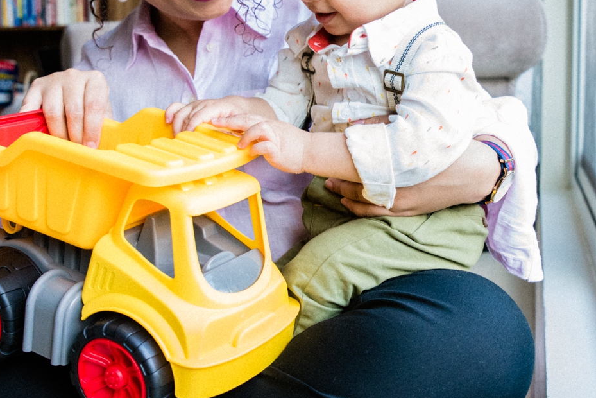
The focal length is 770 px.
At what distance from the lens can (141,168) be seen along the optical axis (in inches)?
26.0

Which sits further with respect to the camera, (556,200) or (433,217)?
(556,200)

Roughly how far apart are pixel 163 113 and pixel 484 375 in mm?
464

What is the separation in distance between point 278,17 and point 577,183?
1.46 metres

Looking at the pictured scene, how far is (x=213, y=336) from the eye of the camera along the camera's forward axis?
698mm

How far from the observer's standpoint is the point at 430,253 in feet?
2.88

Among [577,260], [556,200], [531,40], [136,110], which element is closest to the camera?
[136,110]

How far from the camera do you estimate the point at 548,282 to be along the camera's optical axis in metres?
1.30

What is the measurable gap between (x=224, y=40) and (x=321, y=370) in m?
0.59

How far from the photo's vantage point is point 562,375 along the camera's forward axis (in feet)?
2.92

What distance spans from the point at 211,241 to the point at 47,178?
0.56 ft

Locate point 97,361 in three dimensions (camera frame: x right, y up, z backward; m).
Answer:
(-0.18, -0.14, -0.73)

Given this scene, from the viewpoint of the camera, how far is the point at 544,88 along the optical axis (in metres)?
2.51

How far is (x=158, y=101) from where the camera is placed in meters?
1.18

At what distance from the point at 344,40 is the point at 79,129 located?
33 cm

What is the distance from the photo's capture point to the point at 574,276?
52.5 inches

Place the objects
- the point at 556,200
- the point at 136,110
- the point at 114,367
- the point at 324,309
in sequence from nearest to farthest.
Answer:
the point at 114,367
the point at 324,309
the point at 136,110
the point at 556,200

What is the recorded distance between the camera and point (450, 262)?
891 millimetres

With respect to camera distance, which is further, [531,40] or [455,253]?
[531,40]

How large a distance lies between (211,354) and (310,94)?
0.41 metres

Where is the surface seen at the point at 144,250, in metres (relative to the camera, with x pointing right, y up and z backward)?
(-0.15, -0.05, -0.78)

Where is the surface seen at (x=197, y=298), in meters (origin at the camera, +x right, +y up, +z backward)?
(-0.09, -0.09, -0.69)

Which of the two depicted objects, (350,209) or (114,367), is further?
(350,209)
